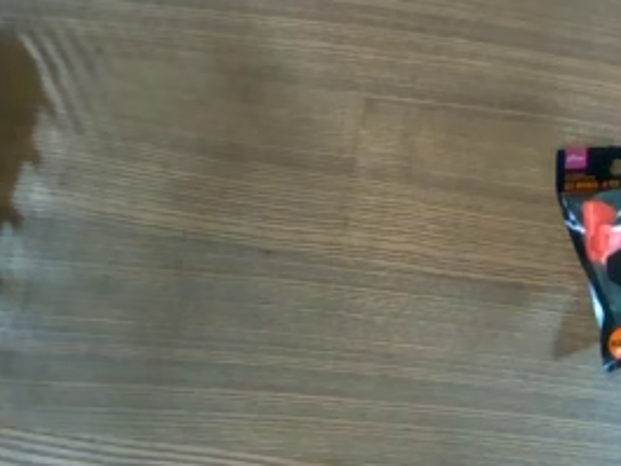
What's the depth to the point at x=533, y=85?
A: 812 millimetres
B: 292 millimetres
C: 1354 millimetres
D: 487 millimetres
D: 487 millimetres
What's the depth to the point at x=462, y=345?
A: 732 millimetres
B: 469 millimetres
B: 469 millimetres
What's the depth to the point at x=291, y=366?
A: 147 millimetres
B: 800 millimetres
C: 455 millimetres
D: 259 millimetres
C: 455 millimetres
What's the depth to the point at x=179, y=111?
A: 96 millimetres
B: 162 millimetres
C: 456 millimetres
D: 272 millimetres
C: 456 millimetres
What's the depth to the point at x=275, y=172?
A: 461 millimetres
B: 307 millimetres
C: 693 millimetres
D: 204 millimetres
A: 461 millimetres
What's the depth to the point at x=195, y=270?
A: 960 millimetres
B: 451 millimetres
B: 451 millimetres
